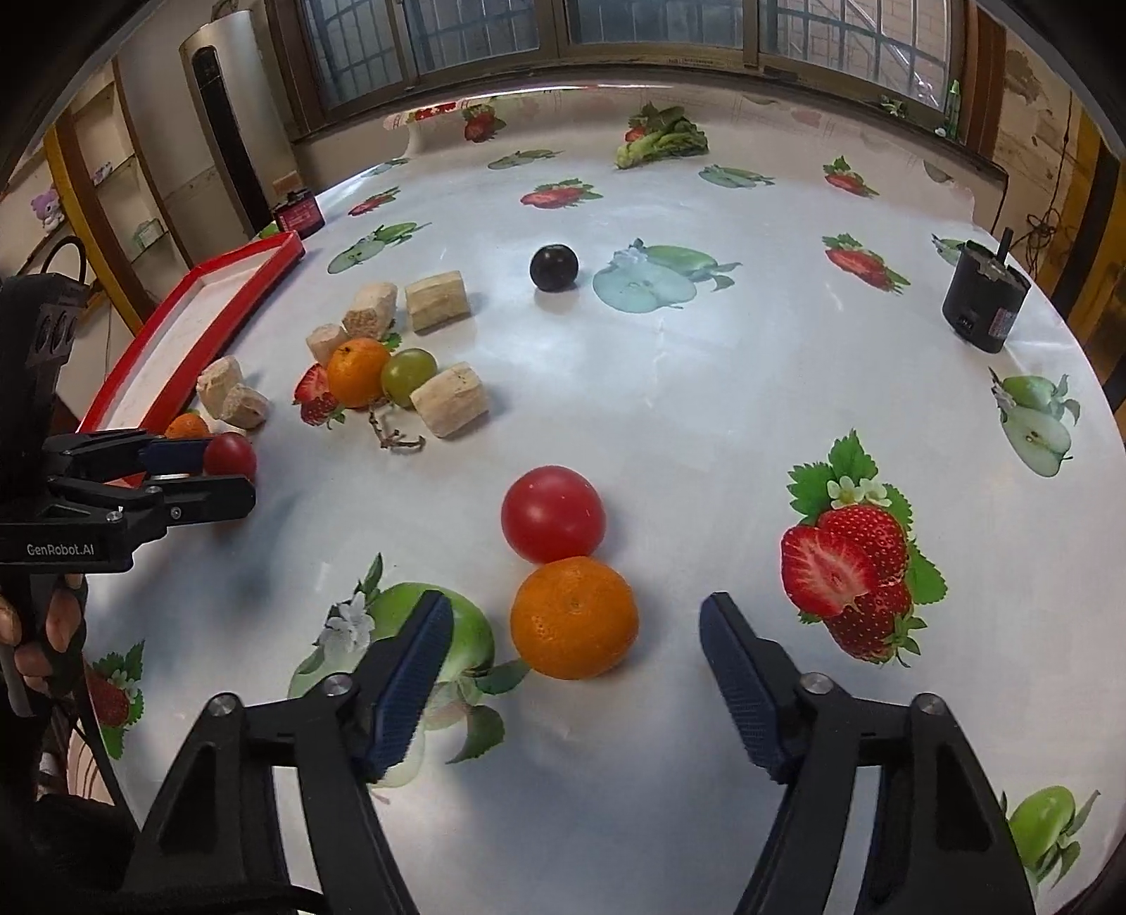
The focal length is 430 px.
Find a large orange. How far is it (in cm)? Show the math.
Pixel: (572, 621)
Edge pixels: (511, 634), (634, 604)
Size in the image = √((634 - 511)² + (634 - 604)²) = 127 px
Real size ≈ 3.4 cm
Distance from the camera = focal length × real size / size in the image = 430 × 3.4 / 127 = 11.5 cm
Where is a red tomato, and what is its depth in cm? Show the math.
Pixel: (553, 516)
Edge pixels: (501, 523), (601, 503)
Size in the image = √((601 - 501)² + (523 - 503)²) = 102 px
Real size ≈ 3.1 cm
Distance from the camera = focal length × real size / size in the image = 430 × 3.1 / 102 = 13.1 cm
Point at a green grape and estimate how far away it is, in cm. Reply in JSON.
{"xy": [408, 369], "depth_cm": 17.7}
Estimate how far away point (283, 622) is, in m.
0.137
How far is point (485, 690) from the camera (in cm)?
12.2
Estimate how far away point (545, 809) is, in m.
0.100
